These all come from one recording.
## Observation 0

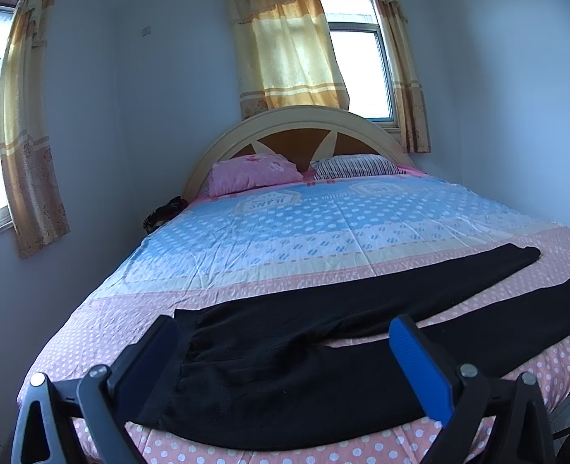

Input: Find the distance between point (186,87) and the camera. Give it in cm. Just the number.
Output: 170
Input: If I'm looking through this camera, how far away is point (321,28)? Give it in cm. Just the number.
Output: 154
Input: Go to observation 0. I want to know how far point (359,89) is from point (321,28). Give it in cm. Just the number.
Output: 61
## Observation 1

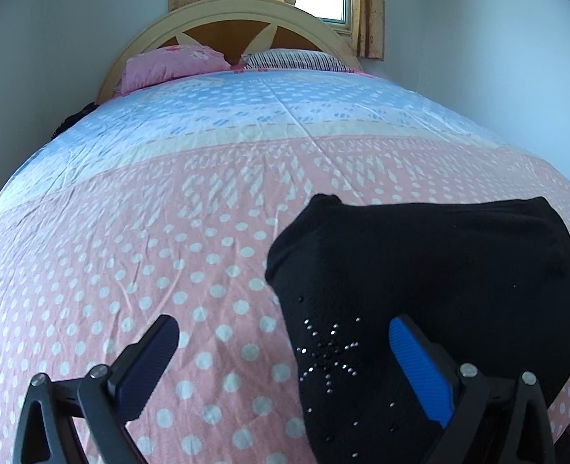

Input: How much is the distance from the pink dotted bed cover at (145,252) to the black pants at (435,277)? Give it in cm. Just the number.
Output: 20
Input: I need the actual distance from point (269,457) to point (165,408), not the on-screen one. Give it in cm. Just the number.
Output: 6
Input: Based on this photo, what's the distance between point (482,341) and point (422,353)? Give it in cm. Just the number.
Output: 5
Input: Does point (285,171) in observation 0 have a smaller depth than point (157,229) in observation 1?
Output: no
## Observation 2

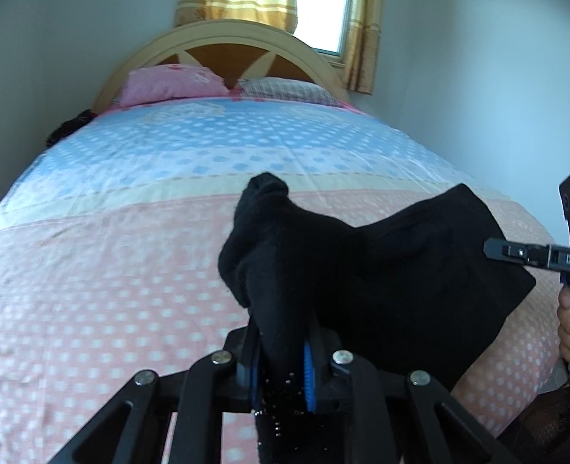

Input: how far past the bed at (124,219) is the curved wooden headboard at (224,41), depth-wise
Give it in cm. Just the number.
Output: 97
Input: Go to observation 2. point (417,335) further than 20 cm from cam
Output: no
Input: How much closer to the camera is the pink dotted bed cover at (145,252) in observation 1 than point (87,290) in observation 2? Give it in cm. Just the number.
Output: 3
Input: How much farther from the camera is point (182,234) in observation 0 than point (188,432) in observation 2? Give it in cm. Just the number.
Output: 92
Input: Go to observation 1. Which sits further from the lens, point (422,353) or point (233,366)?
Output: point (233,366)
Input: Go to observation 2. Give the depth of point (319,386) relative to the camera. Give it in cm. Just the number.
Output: 7
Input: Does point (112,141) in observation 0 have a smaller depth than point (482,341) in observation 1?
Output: no
